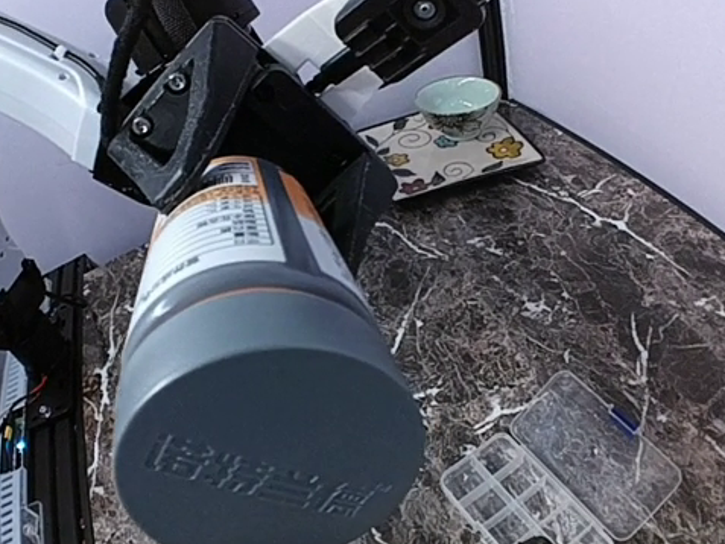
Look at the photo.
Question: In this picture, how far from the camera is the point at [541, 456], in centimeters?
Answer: 36.5 centimeters

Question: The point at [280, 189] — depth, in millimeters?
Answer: 131 millimeters

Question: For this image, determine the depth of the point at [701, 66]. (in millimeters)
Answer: 449 millimeters

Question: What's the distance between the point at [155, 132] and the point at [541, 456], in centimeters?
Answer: 34.4 centimeters

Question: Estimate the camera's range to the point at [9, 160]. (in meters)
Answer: 0.598 meters

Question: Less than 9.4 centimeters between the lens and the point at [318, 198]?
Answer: no

